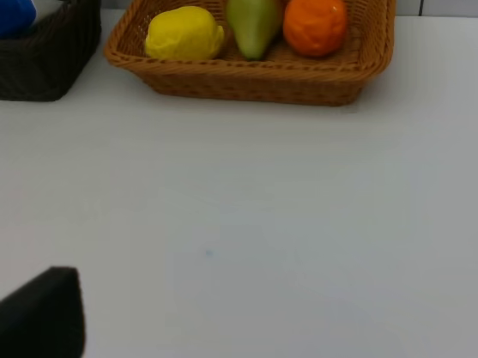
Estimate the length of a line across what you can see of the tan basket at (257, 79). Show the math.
True size ≈ 30.0 cm
Edge pixels: (110, 34), (394, 38)
Size in pixels = sqrt((394 - 110)^2 + (38 - 34)^2) = 284 px
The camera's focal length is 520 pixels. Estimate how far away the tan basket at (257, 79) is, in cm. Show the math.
Distance from the camera = focal length * true size / size in pixels = 520 * 30.0 / 284 = 54.9 cm
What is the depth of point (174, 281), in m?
0.430
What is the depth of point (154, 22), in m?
0.565
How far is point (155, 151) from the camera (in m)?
0.537
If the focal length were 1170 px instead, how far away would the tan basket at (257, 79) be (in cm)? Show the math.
Distance from the camera = focal length * true size / size in pixels = 1170 * 30.0 / 284 = 123.6 cm
